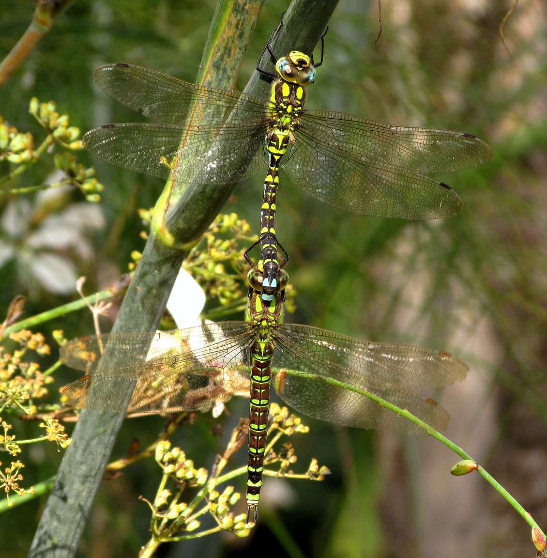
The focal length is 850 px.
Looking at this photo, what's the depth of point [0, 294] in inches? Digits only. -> 12
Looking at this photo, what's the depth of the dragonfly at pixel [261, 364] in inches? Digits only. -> 8
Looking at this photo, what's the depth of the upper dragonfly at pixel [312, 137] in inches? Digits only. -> 9
